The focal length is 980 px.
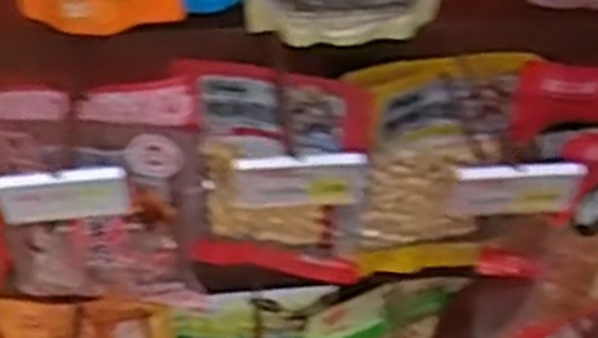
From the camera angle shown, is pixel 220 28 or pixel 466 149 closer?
pixel 220 28

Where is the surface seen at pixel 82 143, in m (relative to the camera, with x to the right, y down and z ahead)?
(-0.181, -0.021, 0.807)

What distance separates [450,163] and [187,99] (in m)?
0.246

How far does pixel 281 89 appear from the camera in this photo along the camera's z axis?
809mm

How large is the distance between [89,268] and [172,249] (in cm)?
7.9

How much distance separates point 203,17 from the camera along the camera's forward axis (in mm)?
759

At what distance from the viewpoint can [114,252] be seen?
88.0cm

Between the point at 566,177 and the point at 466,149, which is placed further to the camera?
the point at 466,149

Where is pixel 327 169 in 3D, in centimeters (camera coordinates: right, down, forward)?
(1.8, 0.0, 64.2)

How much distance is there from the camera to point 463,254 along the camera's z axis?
993 millimetres

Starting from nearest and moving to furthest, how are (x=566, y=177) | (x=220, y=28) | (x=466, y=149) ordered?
1. (x=566, y=177)
2. (x=220, y=28)
3. (x=466, y=149)

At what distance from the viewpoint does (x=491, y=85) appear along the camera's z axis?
0.842 metres

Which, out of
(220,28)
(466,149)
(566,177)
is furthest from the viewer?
(466,149)

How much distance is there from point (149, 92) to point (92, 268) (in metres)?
0.193

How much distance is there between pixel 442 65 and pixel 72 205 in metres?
0.337

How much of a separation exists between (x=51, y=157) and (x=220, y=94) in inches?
5.98

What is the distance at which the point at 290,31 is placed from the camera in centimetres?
79.5

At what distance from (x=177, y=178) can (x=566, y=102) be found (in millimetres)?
342

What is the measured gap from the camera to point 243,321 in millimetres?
1001

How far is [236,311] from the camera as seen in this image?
0.992 metres

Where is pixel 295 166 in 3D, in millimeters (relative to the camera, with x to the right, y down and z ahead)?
(-3, -2, 639)

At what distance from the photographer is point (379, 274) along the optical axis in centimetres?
98.2

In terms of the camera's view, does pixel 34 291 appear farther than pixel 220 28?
Yes
